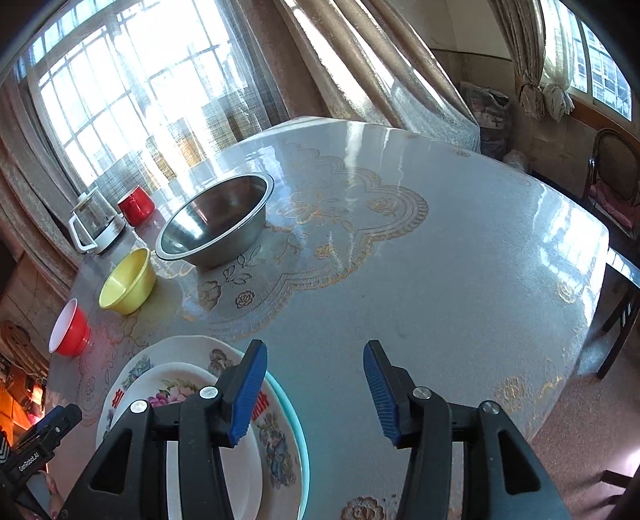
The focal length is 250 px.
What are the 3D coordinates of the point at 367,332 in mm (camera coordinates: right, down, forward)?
(41, 41, 181)

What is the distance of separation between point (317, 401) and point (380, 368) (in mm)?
85

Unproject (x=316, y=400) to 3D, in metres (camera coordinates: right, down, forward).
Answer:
(0.001, 0.085, 0.157)

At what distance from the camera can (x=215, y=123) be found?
33.82 inches

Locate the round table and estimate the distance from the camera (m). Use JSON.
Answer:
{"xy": [460, 248], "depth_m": 0.206}

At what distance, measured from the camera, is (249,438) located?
11.6 centimetres

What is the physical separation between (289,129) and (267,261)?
0.589 meters

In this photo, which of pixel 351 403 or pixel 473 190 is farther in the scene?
pixel 473 190

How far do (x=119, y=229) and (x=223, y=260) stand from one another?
520 mm

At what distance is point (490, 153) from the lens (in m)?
1.344

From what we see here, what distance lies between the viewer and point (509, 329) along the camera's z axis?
0.143m

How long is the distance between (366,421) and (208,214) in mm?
324

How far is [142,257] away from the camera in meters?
0.311

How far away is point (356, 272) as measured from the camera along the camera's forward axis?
0.222 meters

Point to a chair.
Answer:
(612,176)

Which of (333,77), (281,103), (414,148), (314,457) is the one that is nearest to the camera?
(314,457)

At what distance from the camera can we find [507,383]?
0.395ft

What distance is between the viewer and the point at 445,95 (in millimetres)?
887

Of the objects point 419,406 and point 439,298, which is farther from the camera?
point 439,298
